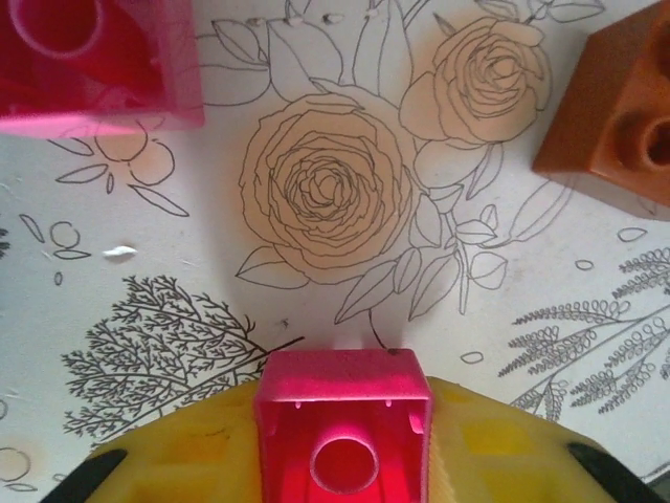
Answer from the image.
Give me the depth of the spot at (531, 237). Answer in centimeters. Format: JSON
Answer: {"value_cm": 9.4}
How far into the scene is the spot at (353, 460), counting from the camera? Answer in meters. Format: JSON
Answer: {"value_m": 0.076}
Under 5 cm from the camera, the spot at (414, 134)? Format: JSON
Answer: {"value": false}
